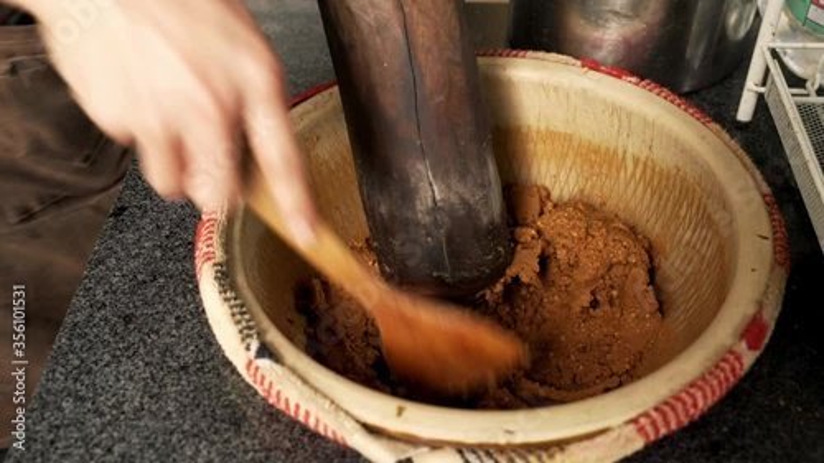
Determine whether pixel (4, 66) or the wooden spoon handle is closer to the camera. wooden spoon handle
Checking: how far is pixel (681, 256) from the wooden spoon handle at pixel (317, 249) in millimeters? Leave out the unit. 232
Estimate how far from the lens pixel (221, 124) is. Give it in millimeters. Leave out the unit. 593
What's the length of the vector from pixel (221, 124) to pixel (805, 381) in millimeters? Leave out the unit. 376
Find the depth of pixel (681, 256). Give it in millimeters. Leave out the unit. 785
distance camera pixel (805, 381)
Give it in millimeters. Leave out the unit. 751
